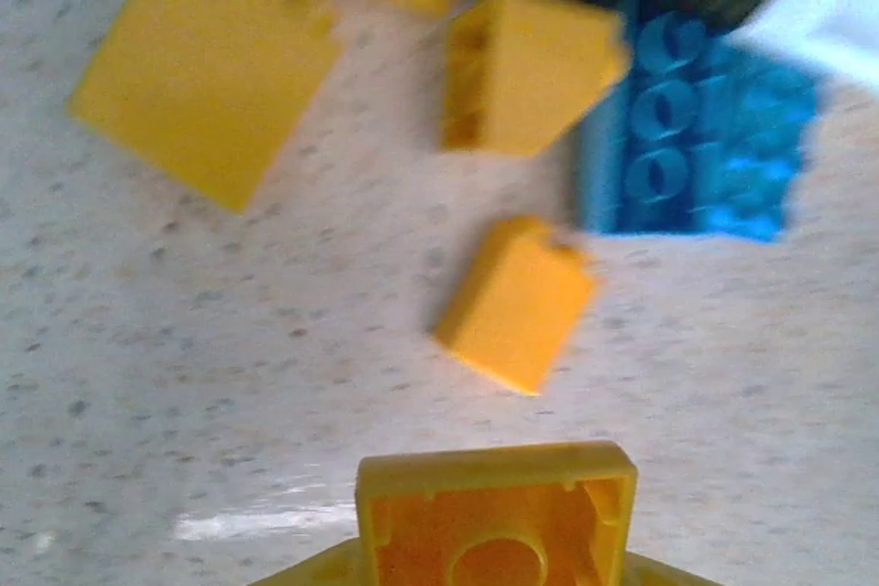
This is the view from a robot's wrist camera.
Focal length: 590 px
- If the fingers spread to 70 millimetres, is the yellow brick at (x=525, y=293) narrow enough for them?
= Yes.
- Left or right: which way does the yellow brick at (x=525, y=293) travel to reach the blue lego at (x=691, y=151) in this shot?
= right
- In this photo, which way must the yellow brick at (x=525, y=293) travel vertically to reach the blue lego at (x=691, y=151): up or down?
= up
